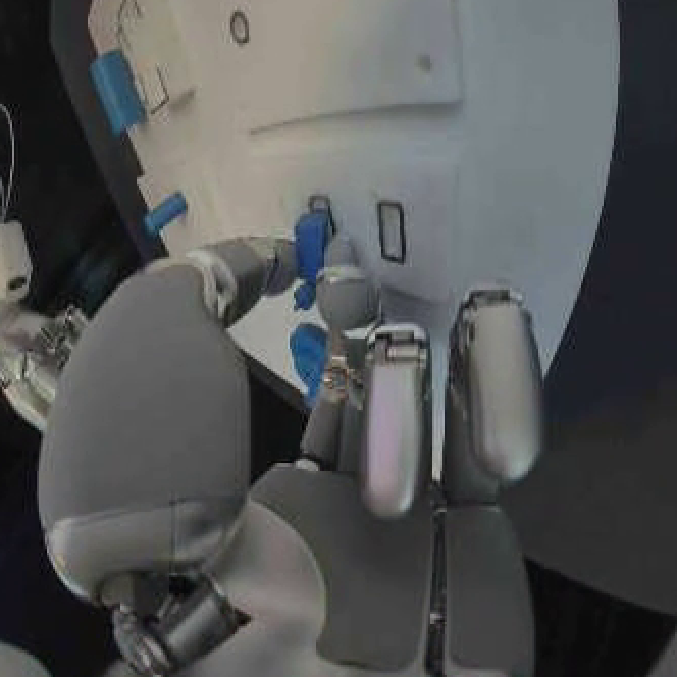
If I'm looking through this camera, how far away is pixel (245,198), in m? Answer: About 0.163 m.
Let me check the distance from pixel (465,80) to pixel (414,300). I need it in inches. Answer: They're about 3.3 in apart.
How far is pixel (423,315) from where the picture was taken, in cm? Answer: Looks like 13.9 cm.
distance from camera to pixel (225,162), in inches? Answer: About 6.1 in from the camera.
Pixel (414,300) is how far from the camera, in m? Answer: It's 0.138 m away.
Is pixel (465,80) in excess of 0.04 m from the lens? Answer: yes
